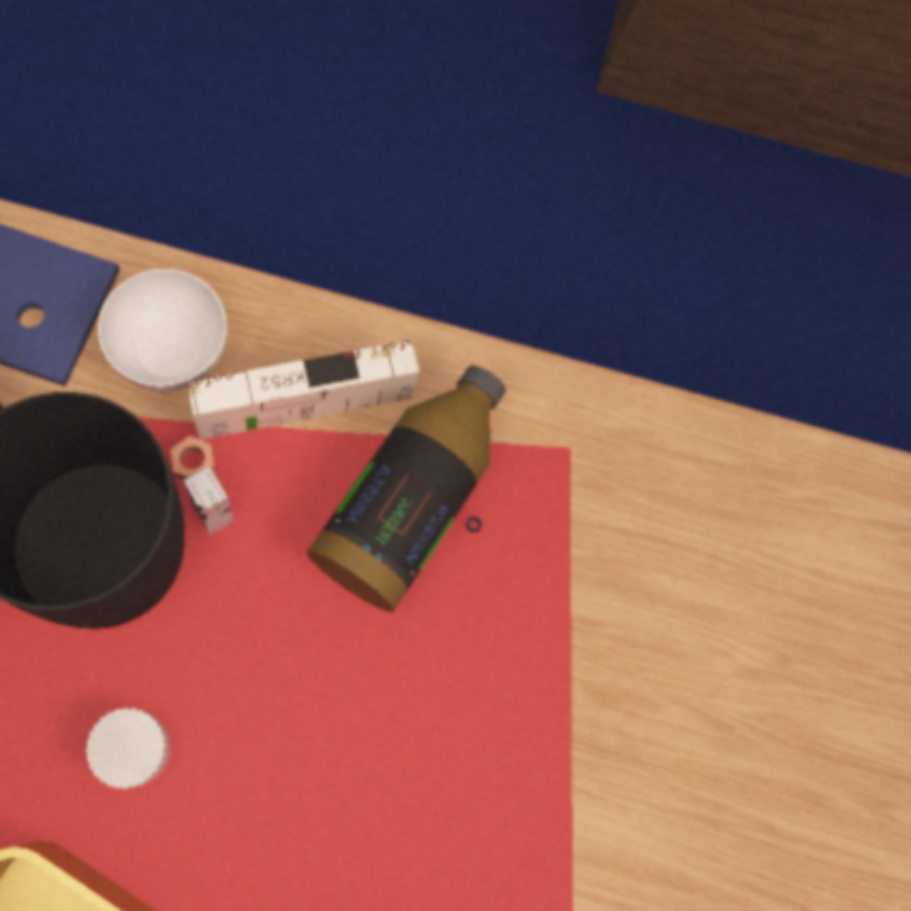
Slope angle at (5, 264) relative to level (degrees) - 0 deg
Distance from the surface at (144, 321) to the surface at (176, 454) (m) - 0.101 m
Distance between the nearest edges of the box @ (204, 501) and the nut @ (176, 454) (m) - 0.012 m
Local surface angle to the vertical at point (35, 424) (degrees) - 1 deg
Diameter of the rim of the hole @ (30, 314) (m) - 0.018 m
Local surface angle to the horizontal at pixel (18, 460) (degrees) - 87 deg
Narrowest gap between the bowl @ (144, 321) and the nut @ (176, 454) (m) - 0.031 m
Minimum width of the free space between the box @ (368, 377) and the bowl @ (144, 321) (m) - 0.007 m
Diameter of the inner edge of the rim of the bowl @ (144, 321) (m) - 0.079 m
